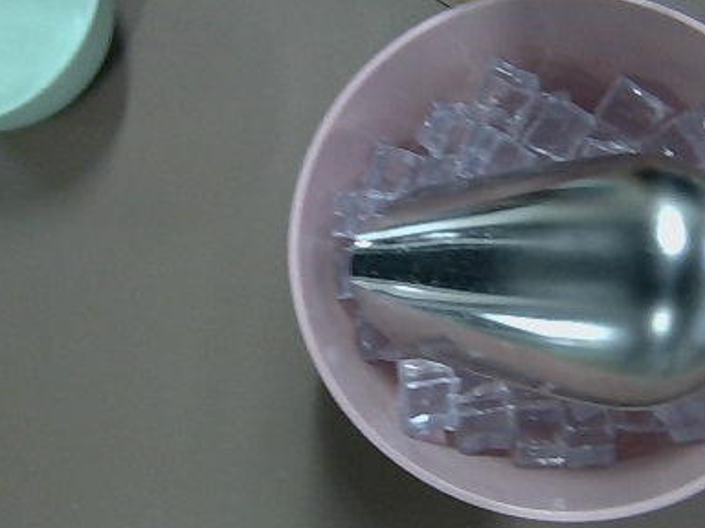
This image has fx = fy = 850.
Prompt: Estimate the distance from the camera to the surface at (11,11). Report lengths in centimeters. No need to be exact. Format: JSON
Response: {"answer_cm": 47}

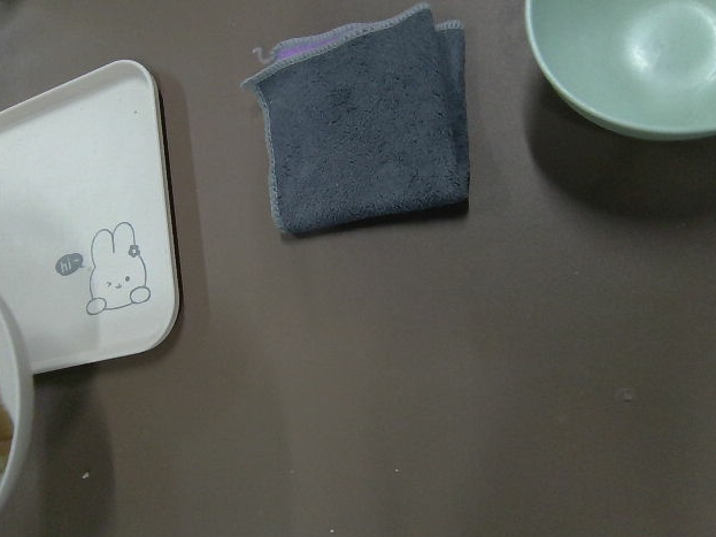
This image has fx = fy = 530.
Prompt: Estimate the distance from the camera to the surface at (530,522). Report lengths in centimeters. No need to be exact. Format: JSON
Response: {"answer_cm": 28}

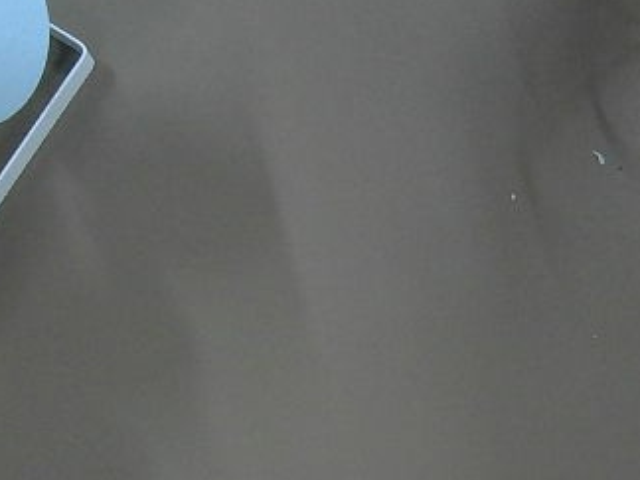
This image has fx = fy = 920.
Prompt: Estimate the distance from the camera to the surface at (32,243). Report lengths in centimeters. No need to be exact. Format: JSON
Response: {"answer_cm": 44}

